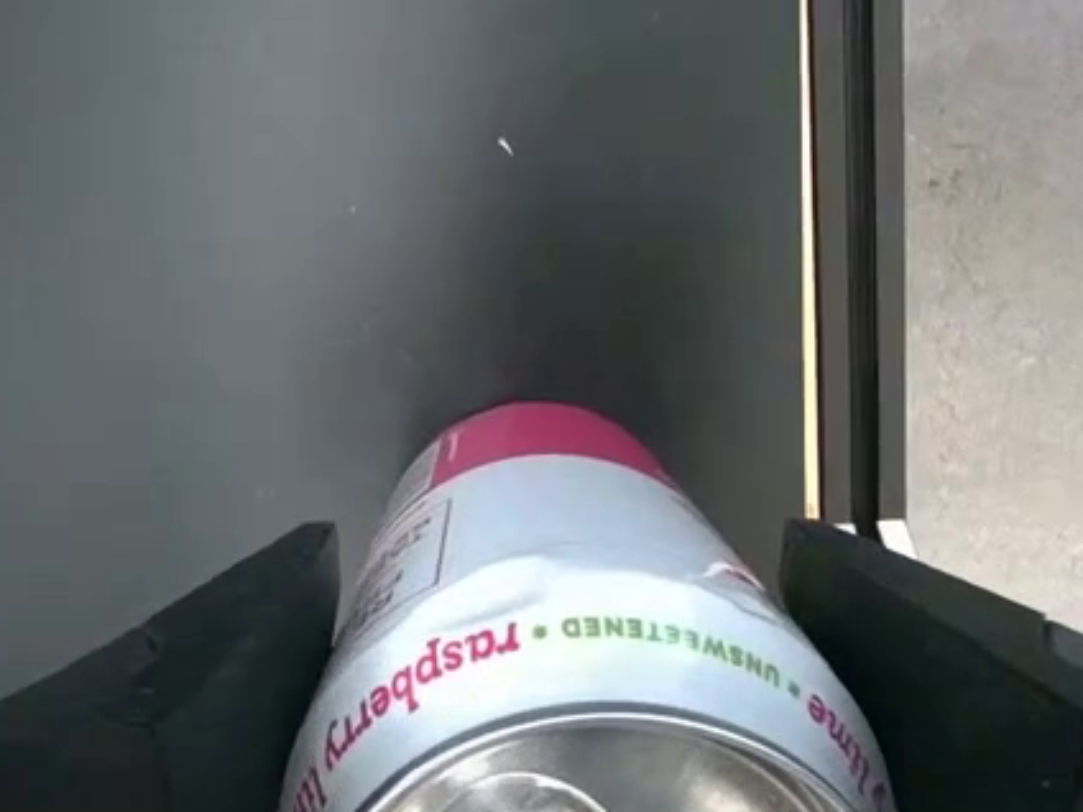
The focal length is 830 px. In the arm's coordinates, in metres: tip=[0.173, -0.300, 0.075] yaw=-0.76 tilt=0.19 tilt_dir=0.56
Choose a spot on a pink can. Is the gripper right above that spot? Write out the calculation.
Pink can: at (542, 642)
Going straight down, the gripper lands at: (561, 562)
Gap right in the picture ≈ -0.007 m
Gap up in the picture ≈ 0.006 m (measured parallel to the ground, though from here the point appears below the landing spot)
Picture right, in the arm's axes = (cos(yaw), sin(yaw)) = (cos(-0.76), sin(-0.76)) = (0.725, -0.689)
Picture up, in the arm's axes = (-sin(yaw), cos(yaw)) = (0.689, 0.725)
Move = gap right × picture right + gap up × picture up = -0.007 × (0.725, -0.689) + 0.006 × (0.689, 0.725) = (-0.001, 0.009) m
New position = tip + move = (0.173, -0.300) + (-0.001, 0.009) = (0.172, -0.291) m
Length of the move = √((-0.001)² + 0.009²) = 0.009 m
Lined up (within 0.02 m)? 0.009 < 0.02, so yes
